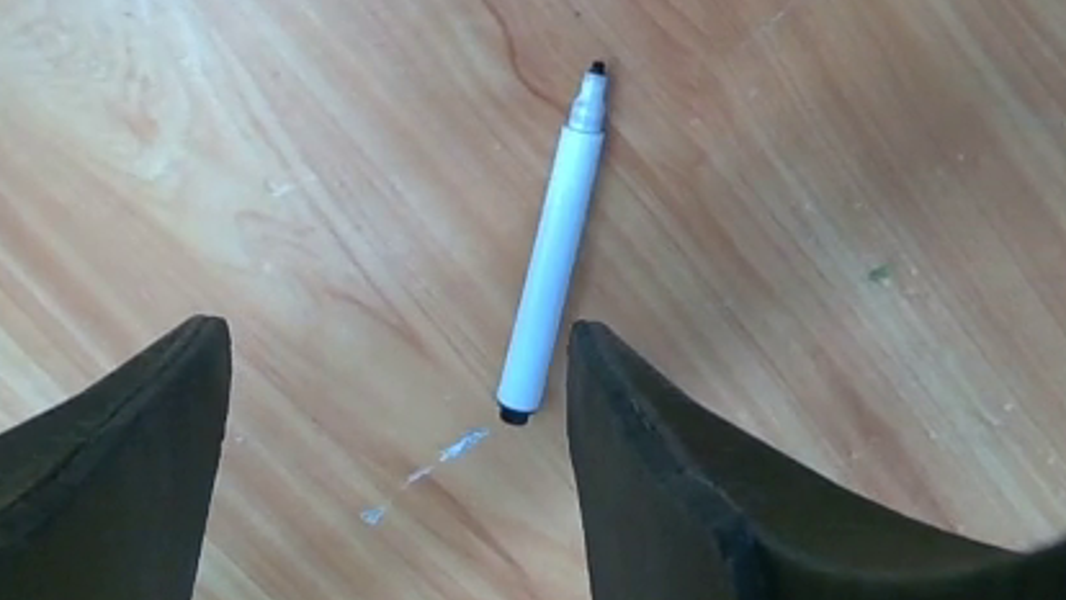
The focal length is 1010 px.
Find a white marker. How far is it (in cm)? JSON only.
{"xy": [557, 245], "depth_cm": 22.0}
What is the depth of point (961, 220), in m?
0.211
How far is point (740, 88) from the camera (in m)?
0.211
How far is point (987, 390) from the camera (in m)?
0.220
